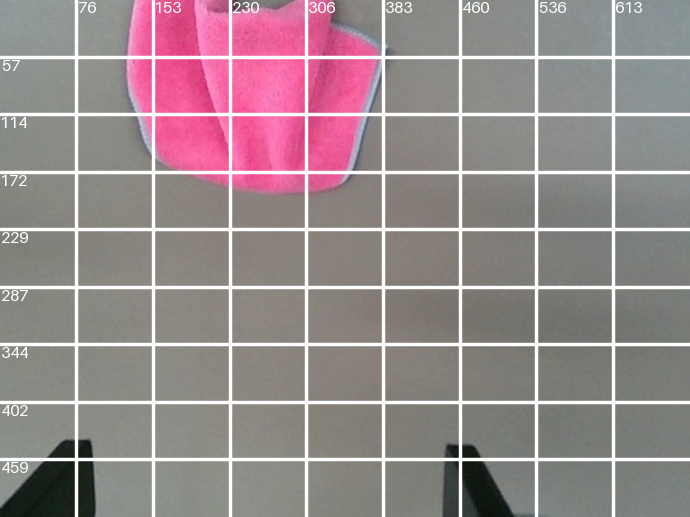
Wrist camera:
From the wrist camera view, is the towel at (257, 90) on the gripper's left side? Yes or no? Yes
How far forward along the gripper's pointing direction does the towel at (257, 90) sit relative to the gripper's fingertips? About 0.311 m
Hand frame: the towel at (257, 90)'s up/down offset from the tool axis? Up by 0.138 m
